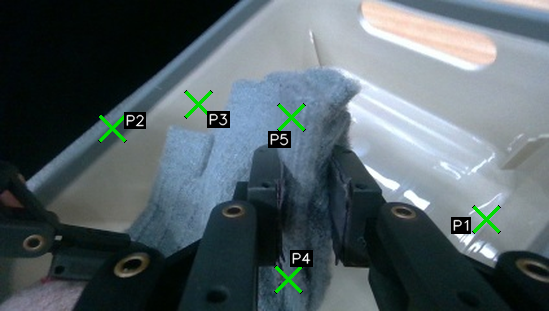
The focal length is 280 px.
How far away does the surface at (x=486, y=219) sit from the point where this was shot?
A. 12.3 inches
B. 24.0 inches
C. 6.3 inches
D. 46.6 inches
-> C
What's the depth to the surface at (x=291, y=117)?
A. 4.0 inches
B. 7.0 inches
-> A
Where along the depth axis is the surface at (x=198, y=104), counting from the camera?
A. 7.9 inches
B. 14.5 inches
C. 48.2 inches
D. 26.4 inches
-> A
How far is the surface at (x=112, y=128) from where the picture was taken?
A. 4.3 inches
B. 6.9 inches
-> B
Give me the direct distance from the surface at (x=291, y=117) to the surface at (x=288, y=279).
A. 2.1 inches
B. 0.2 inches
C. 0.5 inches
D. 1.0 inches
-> A
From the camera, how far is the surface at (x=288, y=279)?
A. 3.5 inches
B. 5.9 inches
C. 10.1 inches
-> A
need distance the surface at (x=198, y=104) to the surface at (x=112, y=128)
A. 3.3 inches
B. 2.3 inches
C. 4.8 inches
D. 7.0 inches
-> B
